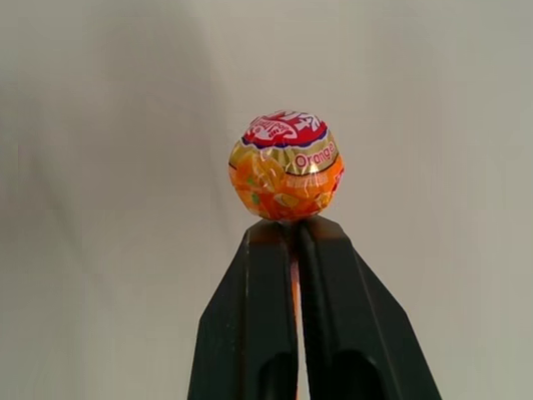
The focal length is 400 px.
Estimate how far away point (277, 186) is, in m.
0.087
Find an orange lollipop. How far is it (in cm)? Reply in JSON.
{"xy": [286, 164], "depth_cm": 8.7}
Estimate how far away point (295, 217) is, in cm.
8.9
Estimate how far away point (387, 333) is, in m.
0.062
